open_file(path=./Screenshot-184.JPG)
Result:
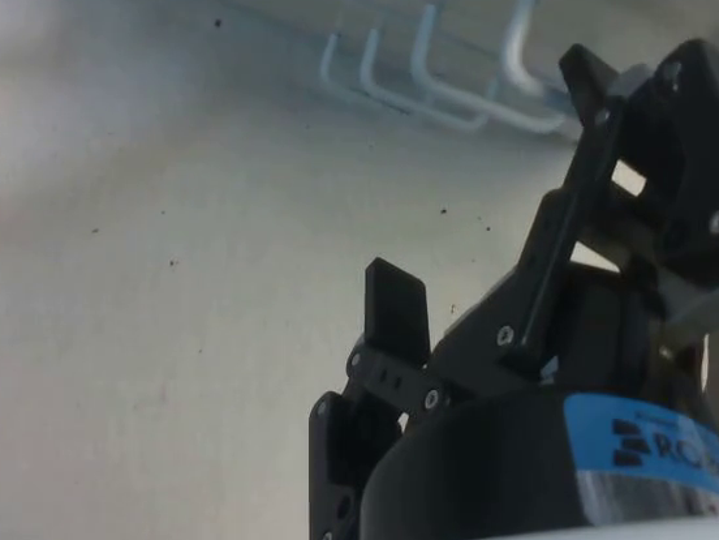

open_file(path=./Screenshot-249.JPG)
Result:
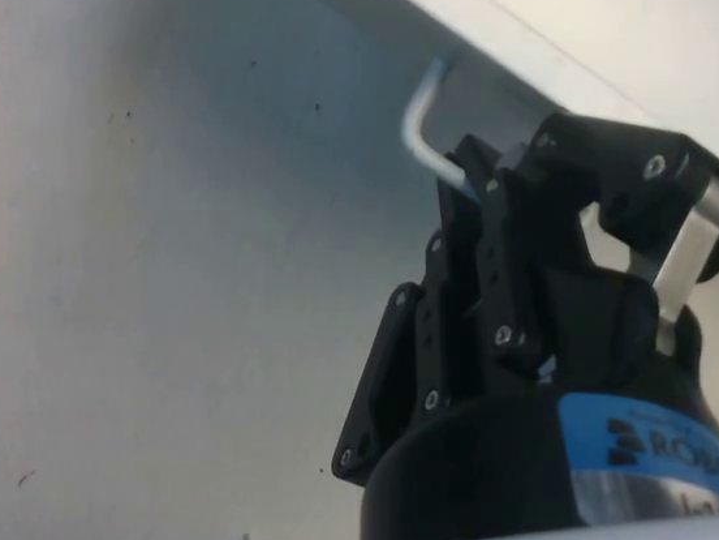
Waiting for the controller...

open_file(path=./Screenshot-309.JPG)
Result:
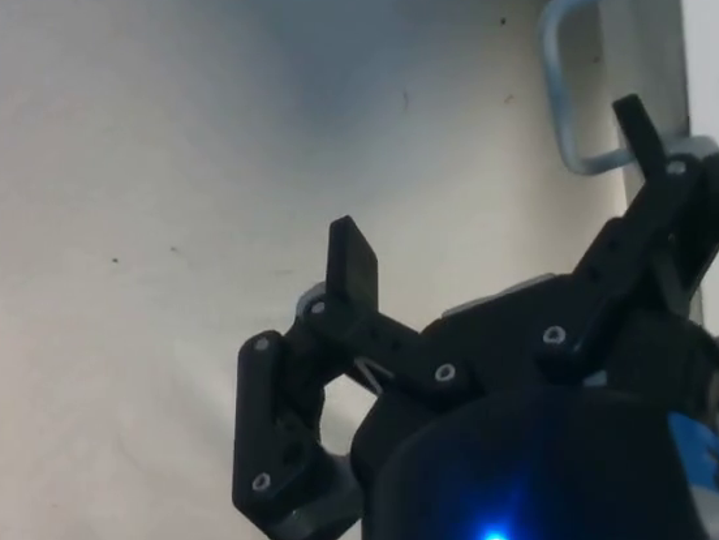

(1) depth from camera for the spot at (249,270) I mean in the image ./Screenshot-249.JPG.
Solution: 53 centimetres
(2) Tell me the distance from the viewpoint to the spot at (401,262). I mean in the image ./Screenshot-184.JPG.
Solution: 53 centimetres
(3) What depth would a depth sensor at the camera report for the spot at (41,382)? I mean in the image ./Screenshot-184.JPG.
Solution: 49 centimetres
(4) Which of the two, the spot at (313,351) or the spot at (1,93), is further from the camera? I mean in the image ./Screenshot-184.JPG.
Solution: The spot at (313,351)
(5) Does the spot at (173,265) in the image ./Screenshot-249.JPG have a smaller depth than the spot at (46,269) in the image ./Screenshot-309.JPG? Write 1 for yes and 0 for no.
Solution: 0
